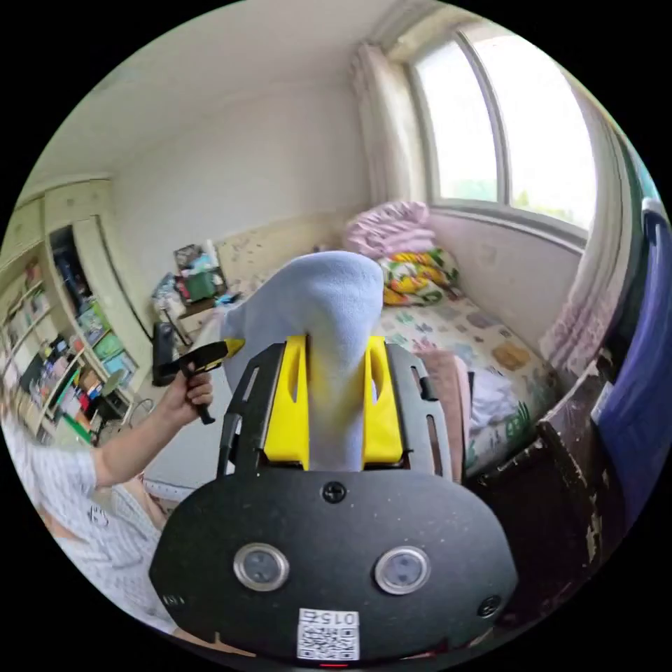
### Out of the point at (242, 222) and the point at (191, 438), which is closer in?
The point at (191, 438).

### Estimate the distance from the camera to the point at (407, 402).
Approximately 0.08 m.

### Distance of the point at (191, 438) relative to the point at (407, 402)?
Approximately 1.08 m.

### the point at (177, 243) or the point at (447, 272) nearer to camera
The point at (447, 272).

